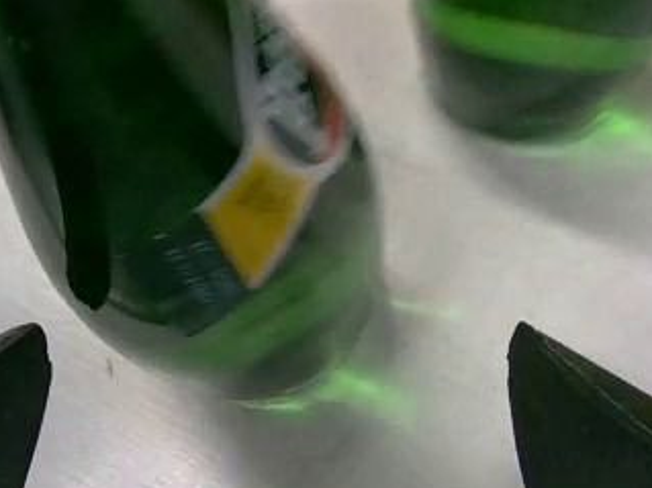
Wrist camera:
the surface at x=274, y=301 distance to camera ... 134 mm
straight-line distance the surface at x=524, y=260 to the surface at x=561, y=476 ... 114 mm
distance from the surface at x=399, y=58 to the surface at x=274, y=301 ... 138 mm
